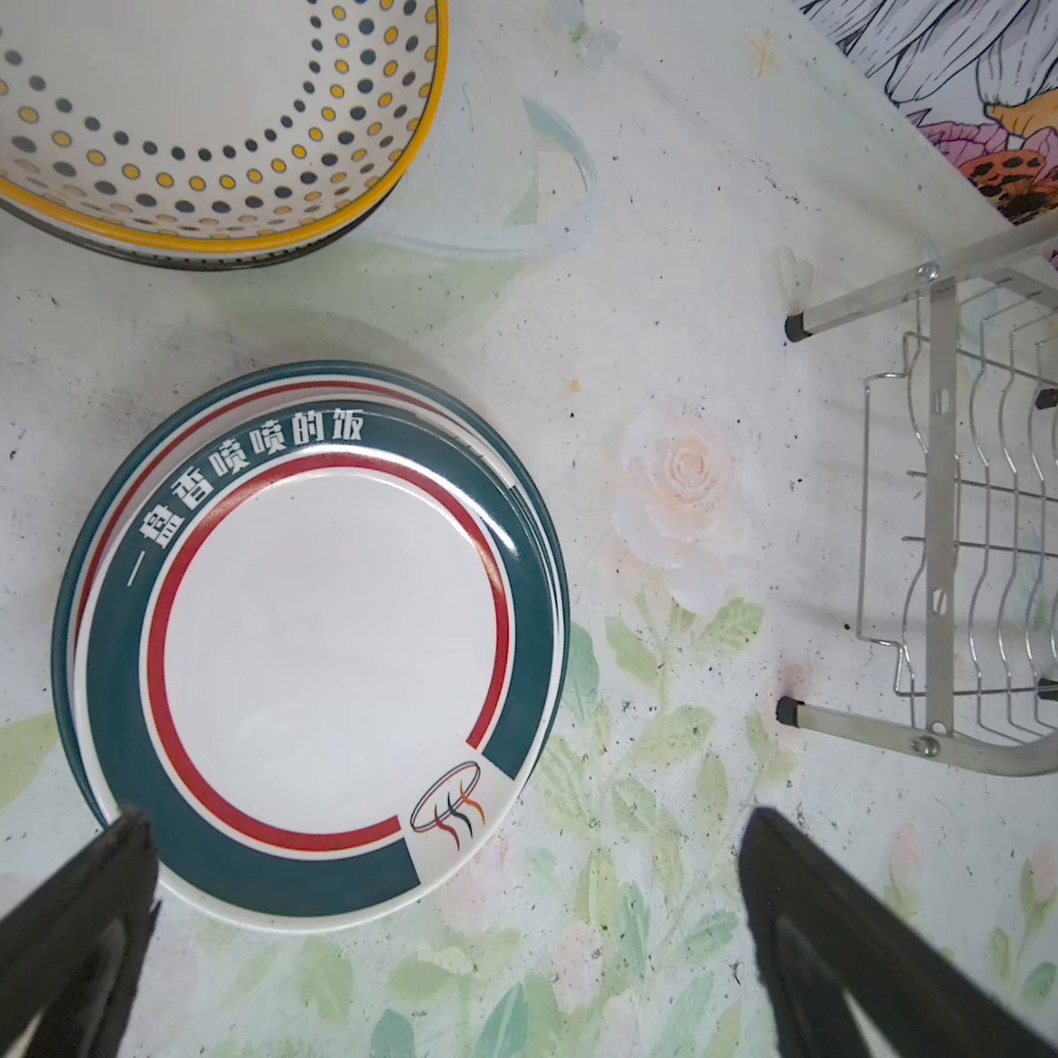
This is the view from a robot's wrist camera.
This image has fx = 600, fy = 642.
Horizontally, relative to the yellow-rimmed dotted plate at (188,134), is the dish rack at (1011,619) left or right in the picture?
right

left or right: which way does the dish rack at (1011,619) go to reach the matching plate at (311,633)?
left

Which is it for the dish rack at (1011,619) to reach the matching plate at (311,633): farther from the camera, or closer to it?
closer

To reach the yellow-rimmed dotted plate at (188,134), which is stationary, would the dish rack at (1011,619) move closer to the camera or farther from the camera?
closer

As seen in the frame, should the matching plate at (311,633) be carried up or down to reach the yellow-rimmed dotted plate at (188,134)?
up

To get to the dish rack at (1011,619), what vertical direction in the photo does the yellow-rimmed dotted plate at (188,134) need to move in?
down

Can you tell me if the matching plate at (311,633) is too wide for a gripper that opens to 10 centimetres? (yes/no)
Yes

